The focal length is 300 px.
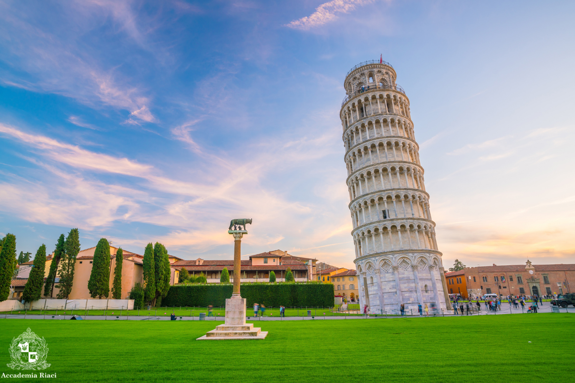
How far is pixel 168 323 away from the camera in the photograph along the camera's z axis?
87.8 ft

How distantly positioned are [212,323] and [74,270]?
36.9 meters

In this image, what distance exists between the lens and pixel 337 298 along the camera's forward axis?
215 feet

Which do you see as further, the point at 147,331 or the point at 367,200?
the point at 367,200

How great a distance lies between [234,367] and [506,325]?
2074 cm

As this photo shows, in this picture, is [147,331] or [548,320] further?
[548,320]

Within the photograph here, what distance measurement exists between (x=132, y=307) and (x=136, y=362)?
43.9 m

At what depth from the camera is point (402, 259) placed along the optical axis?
43.7 meters

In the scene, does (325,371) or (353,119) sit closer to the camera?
(325,371)

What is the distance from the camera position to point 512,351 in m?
11.4

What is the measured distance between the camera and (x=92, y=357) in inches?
429

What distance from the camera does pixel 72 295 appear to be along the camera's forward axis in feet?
169

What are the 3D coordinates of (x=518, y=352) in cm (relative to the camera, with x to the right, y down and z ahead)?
(872, 610, 1123)

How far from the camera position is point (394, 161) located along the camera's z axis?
157ft

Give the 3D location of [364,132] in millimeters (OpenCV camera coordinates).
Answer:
(13568, -10375, 52094)

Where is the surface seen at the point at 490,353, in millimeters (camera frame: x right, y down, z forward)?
(7648, 6099, 11172)

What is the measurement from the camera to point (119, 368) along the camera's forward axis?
9414 mm

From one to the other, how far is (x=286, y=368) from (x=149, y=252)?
159ft

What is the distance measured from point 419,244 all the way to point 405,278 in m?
5.66

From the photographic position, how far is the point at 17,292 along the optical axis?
193 feet

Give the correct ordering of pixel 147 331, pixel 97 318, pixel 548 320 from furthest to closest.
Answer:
pixel 97 318 > pixel 548 320 > pixel 147 331

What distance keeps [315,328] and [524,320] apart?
689 inches

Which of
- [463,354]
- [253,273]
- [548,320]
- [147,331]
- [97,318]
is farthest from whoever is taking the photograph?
[253,273]
